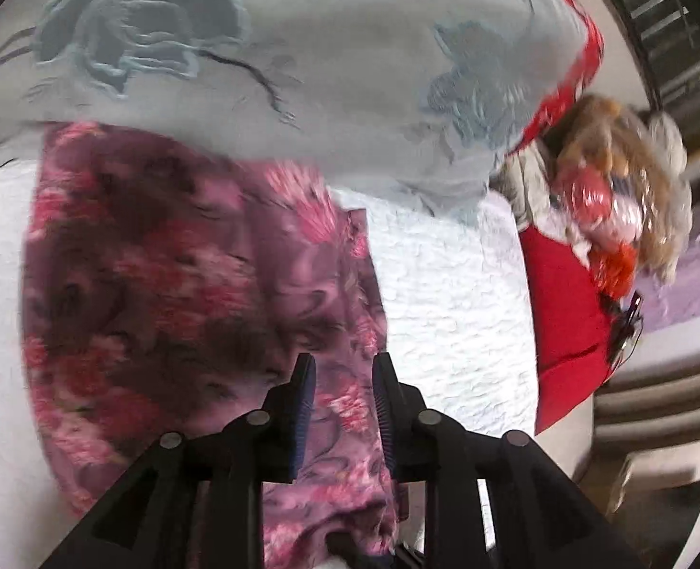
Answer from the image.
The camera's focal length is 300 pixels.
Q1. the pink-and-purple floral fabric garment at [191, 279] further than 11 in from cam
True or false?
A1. false

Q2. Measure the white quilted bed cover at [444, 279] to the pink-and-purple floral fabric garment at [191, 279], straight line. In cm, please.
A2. 20.0

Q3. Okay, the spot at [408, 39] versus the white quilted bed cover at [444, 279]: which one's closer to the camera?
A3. spot at [408, 39]

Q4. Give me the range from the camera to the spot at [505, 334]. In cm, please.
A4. 28.3

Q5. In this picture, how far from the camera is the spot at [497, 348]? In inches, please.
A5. 10.7

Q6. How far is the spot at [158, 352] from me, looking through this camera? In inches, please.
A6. 4.6

